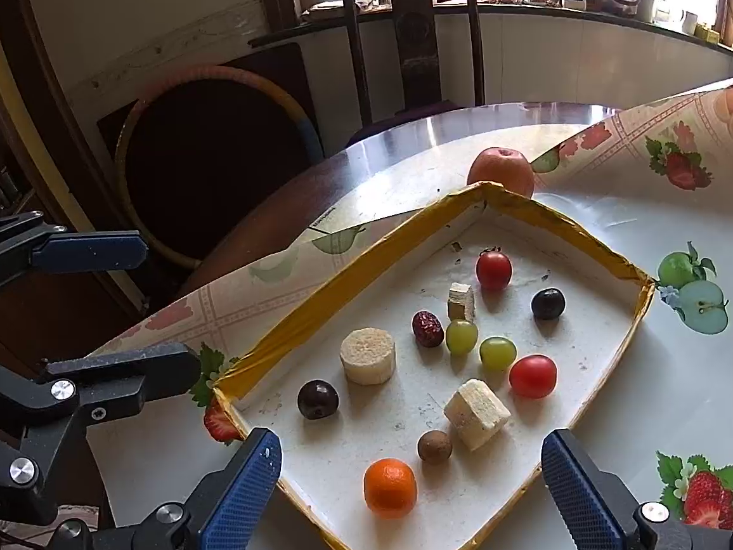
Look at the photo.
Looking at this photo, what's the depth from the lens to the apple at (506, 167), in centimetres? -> Maybe 34.5 cm.
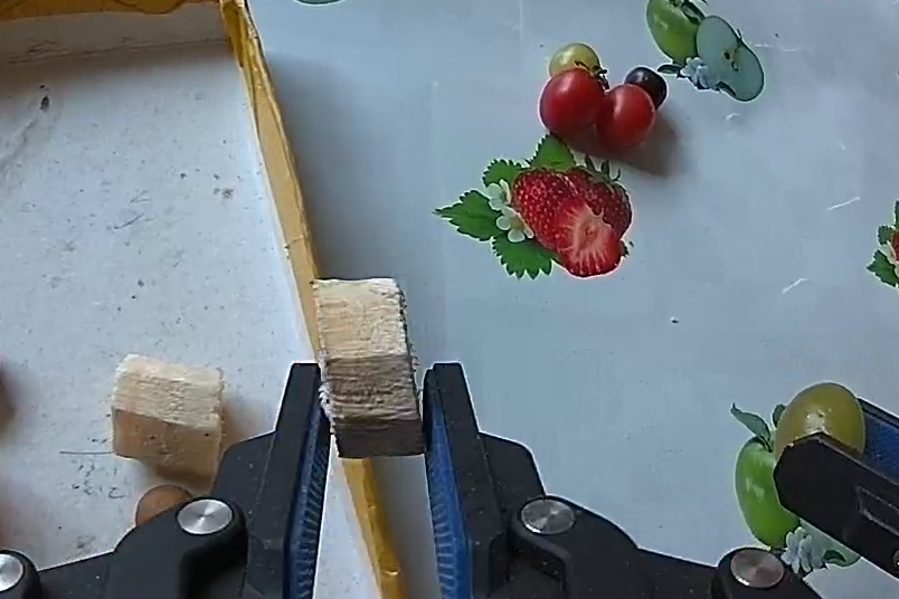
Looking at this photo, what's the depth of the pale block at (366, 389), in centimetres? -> Maybe 10.9 cm.
